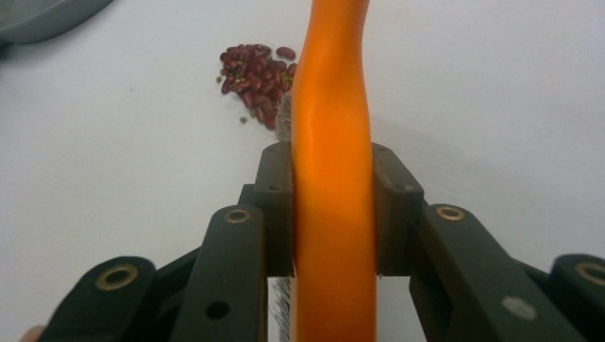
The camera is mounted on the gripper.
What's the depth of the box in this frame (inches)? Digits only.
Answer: not visible
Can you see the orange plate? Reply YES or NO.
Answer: NO
Estimate how far from the lens point column 121, row 198 is. Report lengths in inches. Digits only.
Answer: 8.8
Give a pixel on the handle, and its distance along the optical axis in inches.
Answer: column 331, row 177, 2.9 inches
